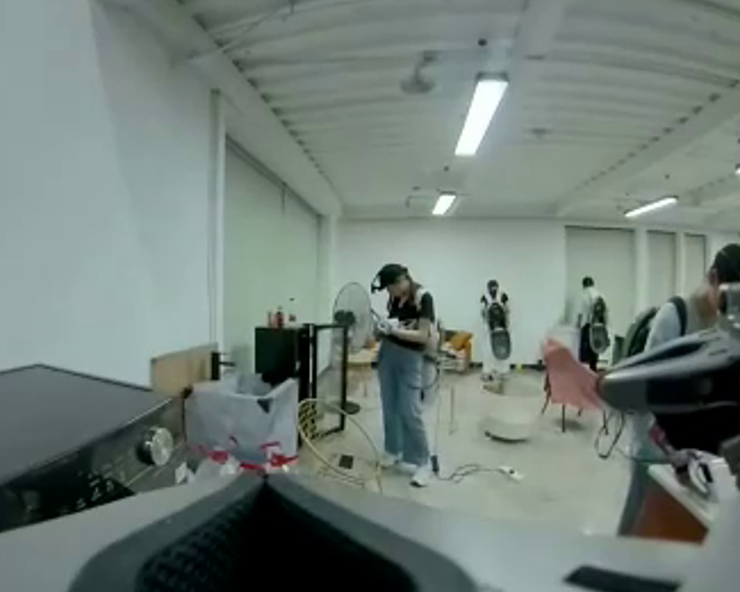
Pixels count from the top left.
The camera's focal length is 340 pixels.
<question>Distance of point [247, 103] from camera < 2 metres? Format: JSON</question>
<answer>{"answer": false}</answer>
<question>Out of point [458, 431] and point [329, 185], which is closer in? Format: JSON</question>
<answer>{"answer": "point [458, 431]"}</answer>
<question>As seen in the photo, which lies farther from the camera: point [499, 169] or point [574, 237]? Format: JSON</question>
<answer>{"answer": "point [574, 237]"}</answer>
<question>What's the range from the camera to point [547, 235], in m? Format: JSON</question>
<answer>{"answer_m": 6.35}</answer>
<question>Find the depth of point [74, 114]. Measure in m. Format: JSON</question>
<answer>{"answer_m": 0.92}</answer>
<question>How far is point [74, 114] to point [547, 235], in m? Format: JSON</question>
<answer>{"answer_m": 6.97}</answer>
